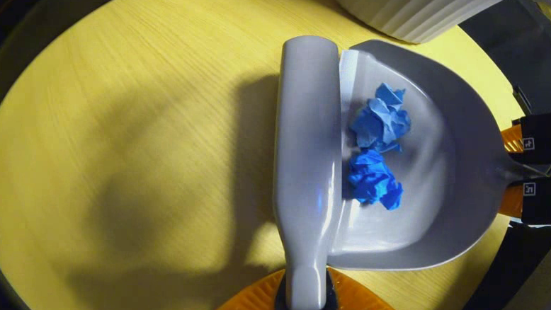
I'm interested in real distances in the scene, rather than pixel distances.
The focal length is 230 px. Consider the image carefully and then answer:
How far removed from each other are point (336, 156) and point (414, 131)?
0.370 ft

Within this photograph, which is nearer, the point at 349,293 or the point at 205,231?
the point at 349,293

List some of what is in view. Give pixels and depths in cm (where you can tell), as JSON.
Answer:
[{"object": "darker blue paper wad", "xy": [373, 179]}, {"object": "small grey plastic broom", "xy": [307, 145], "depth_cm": 11.2}, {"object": "pale yellow wooden counter", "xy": [138, 138], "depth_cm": 16.6}, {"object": "grey plastic dustpan", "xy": [450, 194], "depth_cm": 16.3}, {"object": "light blue paper wad", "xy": [380, 120]}]

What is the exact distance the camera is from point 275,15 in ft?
0.721

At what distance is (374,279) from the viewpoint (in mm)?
154

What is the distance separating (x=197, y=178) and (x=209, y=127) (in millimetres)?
46

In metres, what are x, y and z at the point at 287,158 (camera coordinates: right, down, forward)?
(0.006, 0.002, 0.111)

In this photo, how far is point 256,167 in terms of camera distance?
0.169 m

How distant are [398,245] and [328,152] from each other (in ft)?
0.382

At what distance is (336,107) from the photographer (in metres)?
0.121

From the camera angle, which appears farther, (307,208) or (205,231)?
(205,231)

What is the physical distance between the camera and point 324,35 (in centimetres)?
21.6

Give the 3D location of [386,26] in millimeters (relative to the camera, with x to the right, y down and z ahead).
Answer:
(128, -188, 216)

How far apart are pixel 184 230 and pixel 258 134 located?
101 millimetres

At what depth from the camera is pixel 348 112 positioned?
17.1cm

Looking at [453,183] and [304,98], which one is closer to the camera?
[304,98]

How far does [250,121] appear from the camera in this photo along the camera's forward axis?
178 millimetres

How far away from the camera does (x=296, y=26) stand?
215 mm
